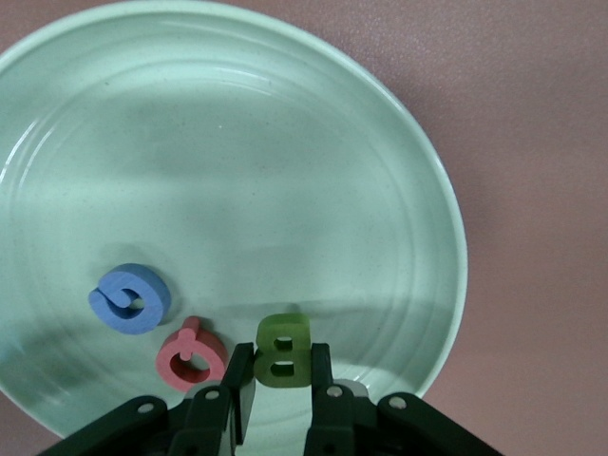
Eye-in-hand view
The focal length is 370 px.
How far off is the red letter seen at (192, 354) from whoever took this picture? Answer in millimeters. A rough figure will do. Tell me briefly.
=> Roughly 175 millimeters from the viewpoint.
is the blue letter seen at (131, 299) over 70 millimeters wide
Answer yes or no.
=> no
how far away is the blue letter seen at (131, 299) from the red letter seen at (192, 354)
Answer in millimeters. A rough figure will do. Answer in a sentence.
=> The distance is about 40 millimeters.
